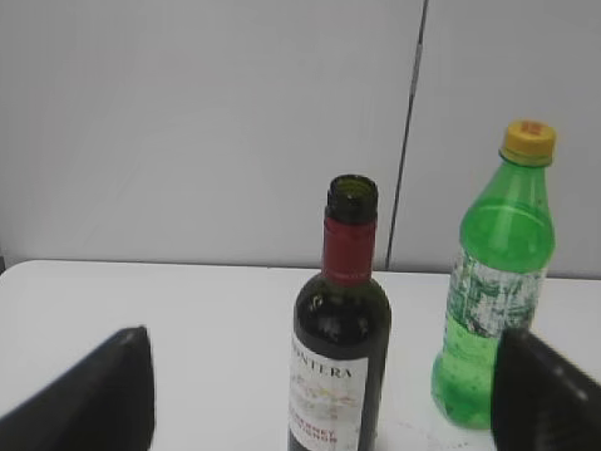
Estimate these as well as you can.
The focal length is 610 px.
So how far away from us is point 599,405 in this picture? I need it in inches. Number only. 3.5
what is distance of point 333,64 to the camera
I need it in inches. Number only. 22.8
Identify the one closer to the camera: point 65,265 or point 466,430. point 466,430
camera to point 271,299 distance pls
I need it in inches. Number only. 24.7
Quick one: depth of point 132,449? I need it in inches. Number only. 4.3
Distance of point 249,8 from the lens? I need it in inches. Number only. 21.7
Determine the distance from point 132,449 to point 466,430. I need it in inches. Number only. 17.0
